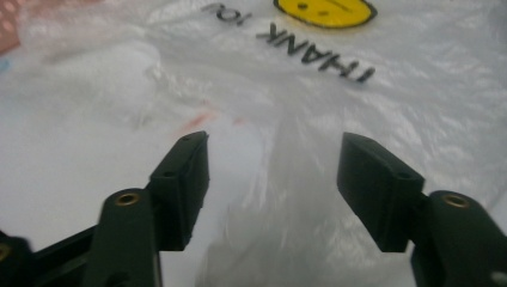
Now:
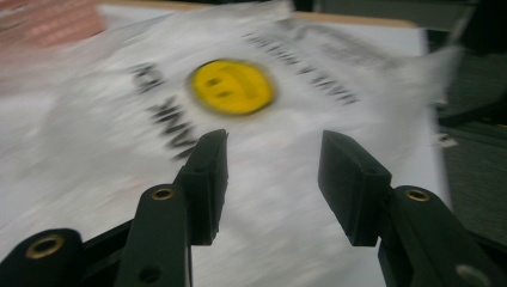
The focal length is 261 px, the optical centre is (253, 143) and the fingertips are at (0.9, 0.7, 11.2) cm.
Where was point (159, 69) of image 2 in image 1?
[232, 7]
